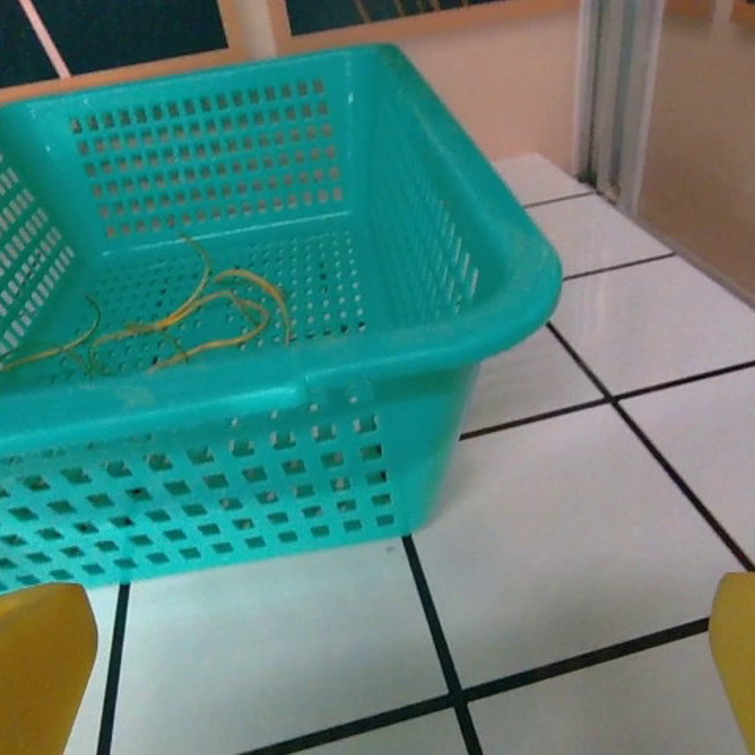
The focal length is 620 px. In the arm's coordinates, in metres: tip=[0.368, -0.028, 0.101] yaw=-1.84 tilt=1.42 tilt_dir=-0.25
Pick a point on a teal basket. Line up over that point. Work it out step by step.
Teal basket: pixel (323, 175)
Going straight down, the gripper lands: below the image
Offset right in the image ≈ -0.048 m
Offset up in the image ≈ 0.371 m
Image right, in the arm's axes = (cos(yaw), sin(yaw)) = (cos(-1.84), sin(-1.84)) = (-0.266, -0.964)
Image up, in the arm's axes = (-sin(yaw), cos(yaw)) = (0.964, -0.266)
Move = offset right × image right + offset up × image up = -0.048 × (-0.266, -0.964) + 0.371 × (0.964, -0.266) = (0.370, -0.052) m
Target = tip + move = (0.368, -0.028) + (0.370, -0.052) = (0.738, -0.080) m
Distance to move = √(0.370² + (-0.052)²) = 0.374 m
Lined up already (within 0.02 m)? 0.374 ≥ 0.02, so no
